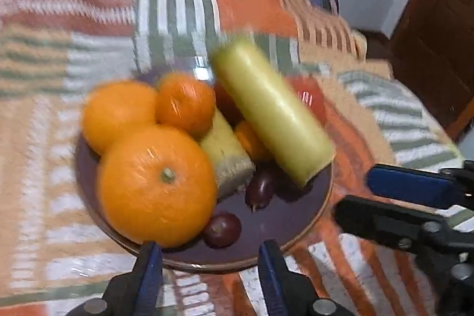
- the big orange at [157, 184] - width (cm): 6.2
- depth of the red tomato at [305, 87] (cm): 21.5
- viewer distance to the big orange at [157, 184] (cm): 14.4
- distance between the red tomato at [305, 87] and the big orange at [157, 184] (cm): 13.8
